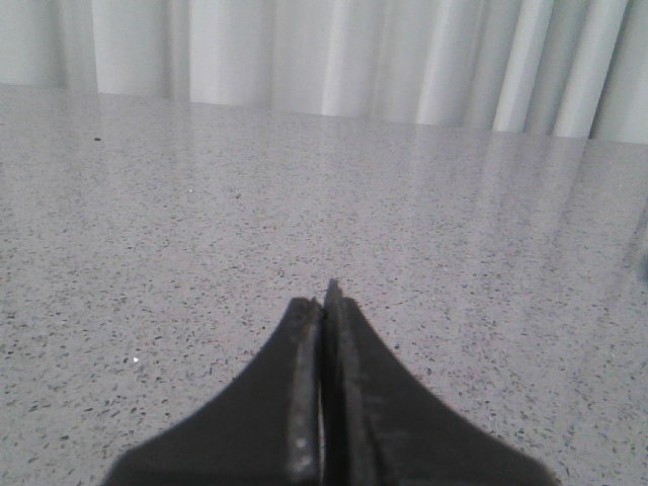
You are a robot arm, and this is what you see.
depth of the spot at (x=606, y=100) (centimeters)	69.8
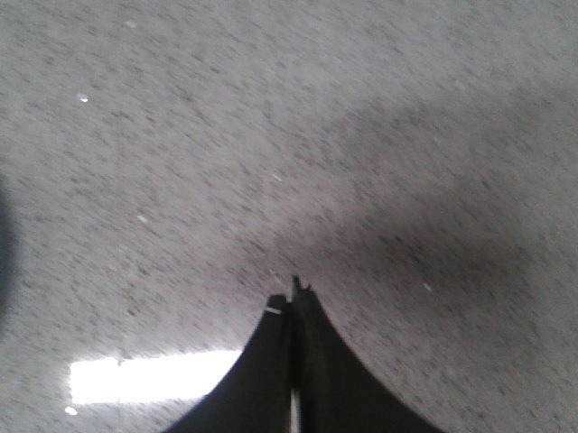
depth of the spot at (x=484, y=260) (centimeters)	25.5
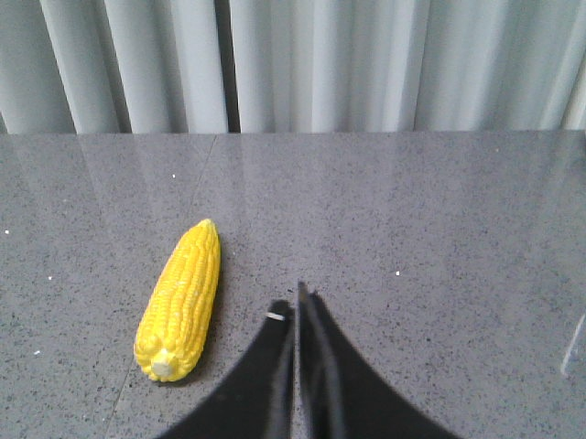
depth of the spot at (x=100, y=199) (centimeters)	55.5
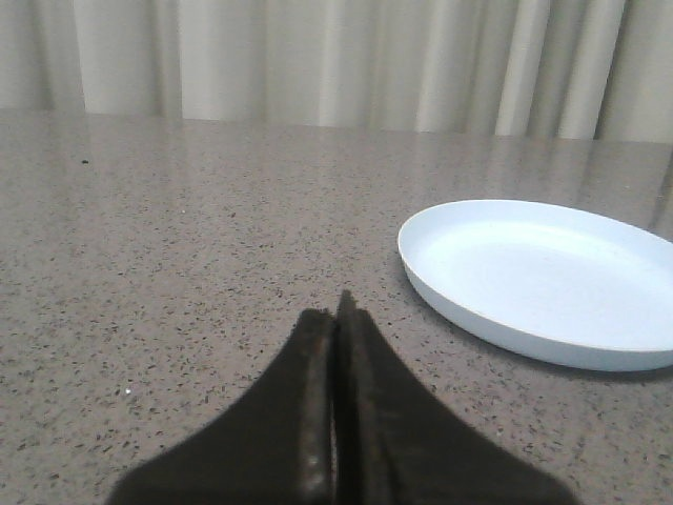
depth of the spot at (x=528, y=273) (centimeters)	33.5
